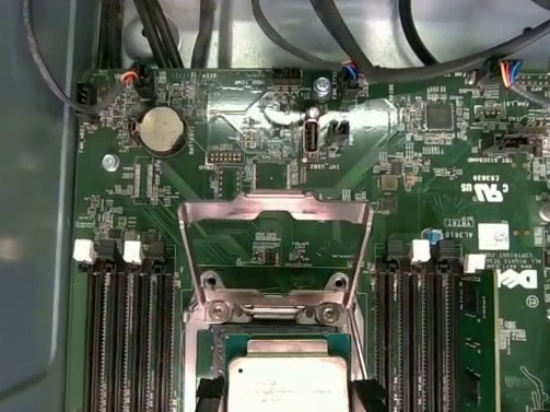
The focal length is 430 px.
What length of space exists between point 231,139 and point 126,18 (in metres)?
0.09

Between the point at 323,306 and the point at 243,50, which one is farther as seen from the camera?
the point at 243,50

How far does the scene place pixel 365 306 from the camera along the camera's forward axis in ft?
0.60

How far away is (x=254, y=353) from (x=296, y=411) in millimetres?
24

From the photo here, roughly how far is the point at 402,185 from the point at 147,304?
0.12m

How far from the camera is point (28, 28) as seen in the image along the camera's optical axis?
157mm

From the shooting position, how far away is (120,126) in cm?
19.5

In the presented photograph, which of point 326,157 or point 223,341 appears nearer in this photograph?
point 223,341

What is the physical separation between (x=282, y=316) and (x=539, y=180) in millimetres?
126

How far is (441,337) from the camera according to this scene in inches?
7.09

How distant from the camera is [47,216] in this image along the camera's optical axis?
174 millimetres

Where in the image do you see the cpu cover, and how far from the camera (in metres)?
(272, 201), 0.129 metres

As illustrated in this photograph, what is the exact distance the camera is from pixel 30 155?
0.16 m

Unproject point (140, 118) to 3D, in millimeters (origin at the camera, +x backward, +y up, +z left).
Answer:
(-190, 38, 59)

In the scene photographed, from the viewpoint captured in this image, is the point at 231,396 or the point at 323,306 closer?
the point at 231,396

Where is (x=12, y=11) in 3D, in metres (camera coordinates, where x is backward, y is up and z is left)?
(-0.150, 0.068, 0.092)

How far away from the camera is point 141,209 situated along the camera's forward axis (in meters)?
0.19

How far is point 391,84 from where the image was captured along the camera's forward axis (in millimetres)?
198
